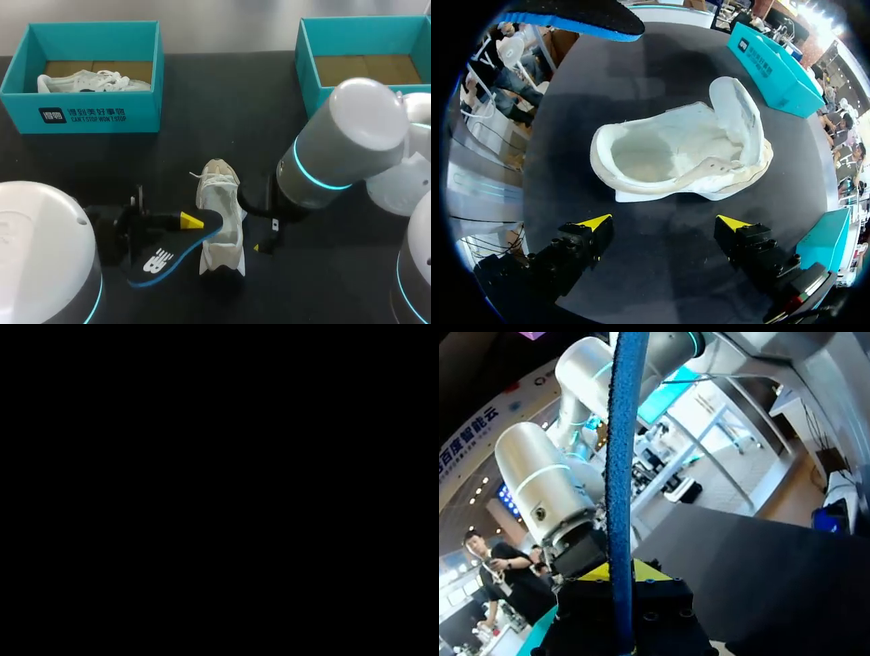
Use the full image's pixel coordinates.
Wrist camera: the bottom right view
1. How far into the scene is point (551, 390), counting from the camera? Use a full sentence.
Along the camera's viewing axis, point (551, 390) is 474.9 centimeters out.
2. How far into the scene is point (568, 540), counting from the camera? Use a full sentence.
Along the camera's viewing axis, point (568, 540) is 22.0 centimeters out.
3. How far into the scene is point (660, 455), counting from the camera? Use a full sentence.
Along the camera's viewing axis, point (660, 455) is 338.6 centimeters out.
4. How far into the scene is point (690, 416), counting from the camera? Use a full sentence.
Along the camera's viewing axis, point (690, 416) is 395.2 centimeters out.
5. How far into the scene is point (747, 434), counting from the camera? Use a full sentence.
Along the camera's viewing axis, point (747, 434) is 293.5 centimeters out.
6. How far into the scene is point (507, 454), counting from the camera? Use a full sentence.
Along the camera's viewing axis, point (507, 454) is 21.9 centimeters out.
